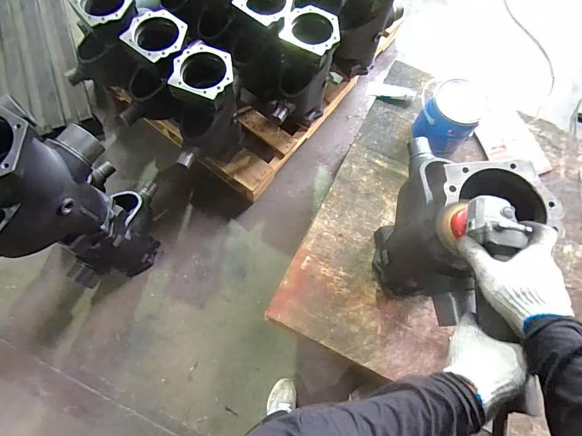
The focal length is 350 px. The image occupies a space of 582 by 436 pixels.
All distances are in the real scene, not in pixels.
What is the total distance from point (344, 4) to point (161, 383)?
5.139 ft

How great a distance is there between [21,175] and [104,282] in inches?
29.65

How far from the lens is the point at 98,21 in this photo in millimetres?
982

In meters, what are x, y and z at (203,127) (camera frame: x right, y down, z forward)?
(-0.283, -0.292, 1.117)

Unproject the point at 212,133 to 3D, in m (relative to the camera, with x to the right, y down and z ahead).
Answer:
(-0.264, -0.281, 1.154)

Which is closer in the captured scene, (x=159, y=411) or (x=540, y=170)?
(x=540, y=170)

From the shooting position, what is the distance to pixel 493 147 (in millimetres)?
1050

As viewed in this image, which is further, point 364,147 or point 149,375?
point 149,375

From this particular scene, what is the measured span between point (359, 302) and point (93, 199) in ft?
2.39

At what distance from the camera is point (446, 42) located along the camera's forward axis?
73.05 inches

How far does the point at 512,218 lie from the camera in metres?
0.46

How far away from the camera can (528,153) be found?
3.424 ft

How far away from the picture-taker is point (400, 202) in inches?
32.57

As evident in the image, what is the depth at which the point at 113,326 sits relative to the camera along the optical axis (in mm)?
1280

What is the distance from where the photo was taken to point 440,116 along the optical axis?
93.7cm

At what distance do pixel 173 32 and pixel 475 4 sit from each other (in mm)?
1750

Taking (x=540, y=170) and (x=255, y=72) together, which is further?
(x=255, y=72)

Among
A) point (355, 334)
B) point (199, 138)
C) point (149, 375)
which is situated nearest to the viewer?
point (355, 334)

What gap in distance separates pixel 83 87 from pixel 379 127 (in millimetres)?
1148

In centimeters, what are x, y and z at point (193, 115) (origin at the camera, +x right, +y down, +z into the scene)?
(-30.5, -32.1, 108.0)

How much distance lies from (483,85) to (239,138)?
128.8 centimetres

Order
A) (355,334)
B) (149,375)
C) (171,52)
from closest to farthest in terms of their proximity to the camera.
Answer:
(355,334) < (171,52) < (149,375)

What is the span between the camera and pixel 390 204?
0.99m
